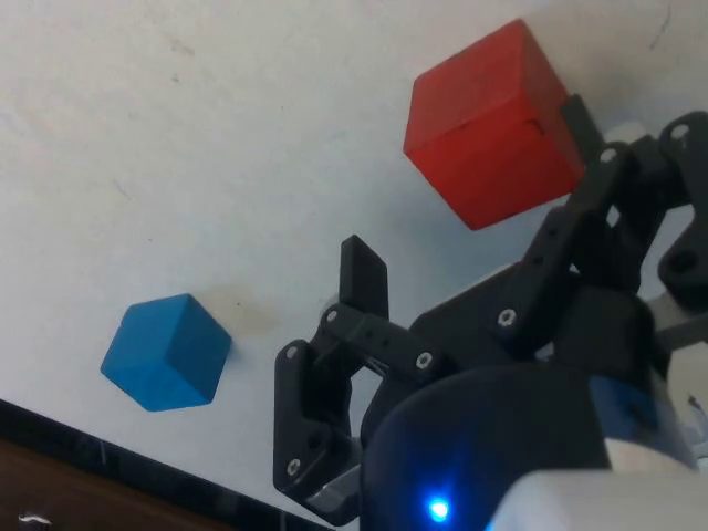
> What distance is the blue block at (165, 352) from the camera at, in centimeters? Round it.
38 cm from the camera.
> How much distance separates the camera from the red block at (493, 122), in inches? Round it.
Roughly 9 in from the viewpoint.
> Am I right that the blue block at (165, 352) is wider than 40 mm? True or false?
True
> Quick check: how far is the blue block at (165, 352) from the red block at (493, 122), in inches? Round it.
My estimate is 9 in.
